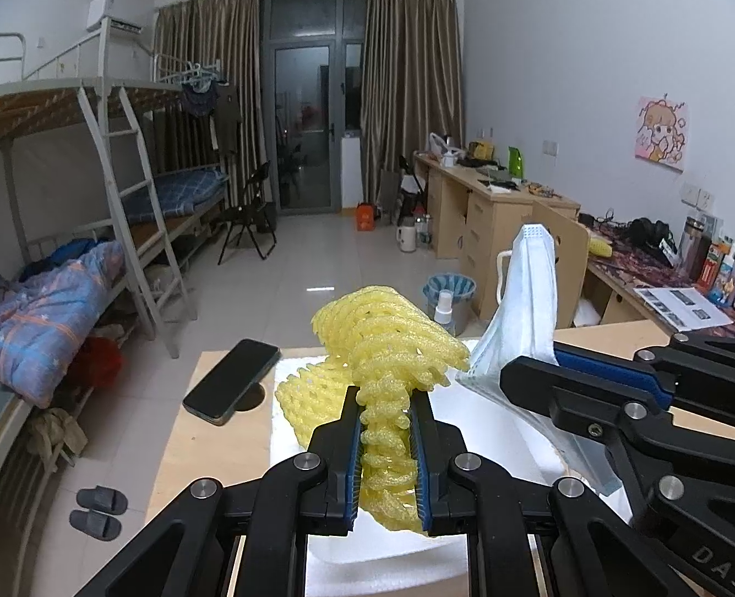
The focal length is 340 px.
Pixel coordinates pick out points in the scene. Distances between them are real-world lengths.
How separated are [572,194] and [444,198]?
0.974 meters

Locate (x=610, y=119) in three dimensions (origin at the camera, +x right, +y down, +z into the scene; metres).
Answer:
(1.190, -0.915, 1.190)

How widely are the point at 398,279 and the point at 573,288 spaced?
1513 mm

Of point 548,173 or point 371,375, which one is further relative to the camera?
point 548,173

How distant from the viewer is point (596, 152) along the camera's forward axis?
135.9 centimetres

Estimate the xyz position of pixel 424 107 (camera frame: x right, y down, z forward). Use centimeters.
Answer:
(56.8, -199.3, 308.5)

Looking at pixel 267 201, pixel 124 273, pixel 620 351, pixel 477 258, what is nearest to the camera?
pixel 620 351

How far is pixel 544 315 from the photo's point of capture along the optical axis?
11.3 cm

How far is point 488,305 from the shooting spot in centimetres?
182.8

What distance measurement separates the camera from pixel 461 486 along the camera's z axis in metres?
0.073

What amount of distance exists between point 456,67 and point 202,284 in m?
3.191

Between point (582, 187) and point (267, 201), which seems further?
point (267, 201)

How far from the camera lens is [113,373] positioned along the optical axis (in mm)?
1283

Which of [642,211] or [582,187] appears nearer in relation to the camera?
[642,211]

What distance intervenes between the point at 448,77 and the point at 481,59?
488 mm

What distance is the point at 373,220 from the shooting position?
319.8cm

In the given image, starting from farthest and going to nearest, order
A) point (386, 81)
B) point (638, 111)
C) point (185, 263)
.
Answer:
point (386, 81)
point (185, 263)
point (638, 111)

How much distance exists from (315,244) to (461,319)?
1.652 metres

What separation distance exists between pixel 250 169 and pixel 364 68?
1569 millimetres

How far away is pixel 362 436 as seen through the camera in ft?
0.333

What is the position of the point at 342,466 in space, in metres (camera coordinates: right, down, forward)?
(-0.007, 0.043, 0.080)

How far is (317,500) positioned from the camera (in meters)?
0.070

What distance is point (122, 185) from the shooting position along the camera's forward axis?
2481mm
